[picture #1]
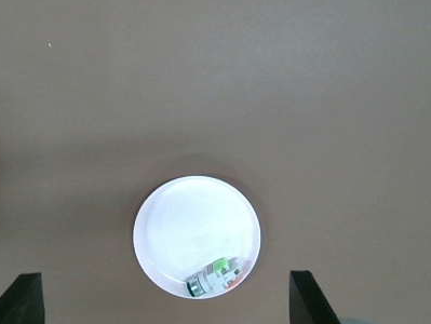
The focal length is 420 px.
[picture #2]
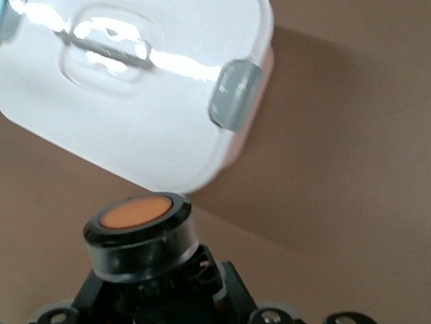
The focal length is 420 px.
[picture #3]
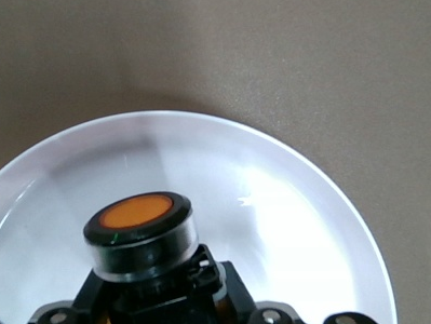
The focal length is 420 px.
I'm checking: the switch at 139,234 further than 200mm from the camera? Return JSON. {"result": false}
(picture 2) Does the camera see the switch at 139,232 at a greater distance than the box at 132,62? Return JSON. {"result": false}
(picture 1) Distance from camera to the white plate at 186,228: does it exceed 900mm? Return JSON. {"result": false}
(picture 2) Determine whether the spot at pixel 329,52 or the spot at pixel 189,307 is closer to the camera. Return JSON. {"result": "spot at pixel 189,307"}
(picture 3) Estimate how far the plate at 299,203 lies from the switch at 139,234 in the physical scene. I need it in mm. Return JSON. {"result_mm": 74}
